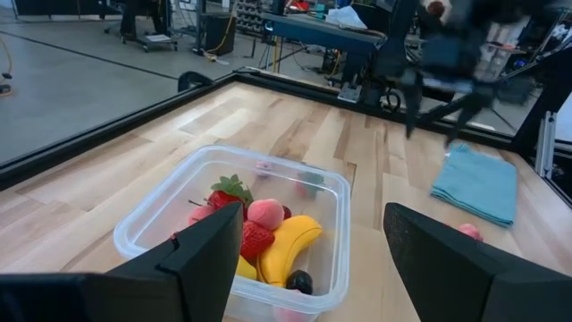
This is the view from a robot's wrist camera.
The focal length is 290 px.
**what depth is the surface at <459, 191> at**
48 centimetres

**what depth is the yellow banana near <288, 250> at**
29 centimetres

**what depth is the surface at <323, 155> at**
53 centimetres

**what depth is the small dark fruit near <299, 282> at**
27 centimetres

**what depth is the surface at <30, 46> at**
345 centimetres

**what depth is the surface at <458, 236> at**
8 centimetres

